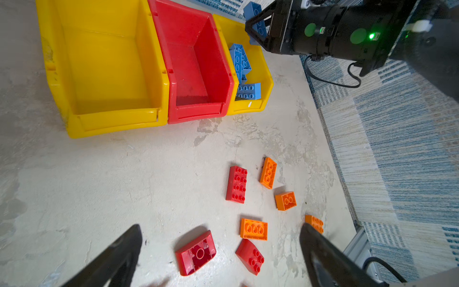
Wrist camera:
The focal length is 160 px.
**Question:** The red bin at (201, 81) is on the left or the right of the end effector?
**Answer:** left

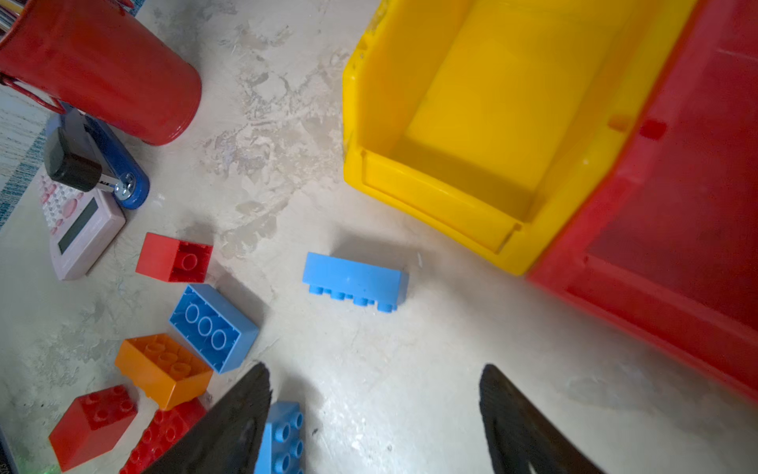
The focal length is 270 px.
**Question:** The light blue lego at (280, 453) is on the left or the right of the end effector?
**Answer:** left

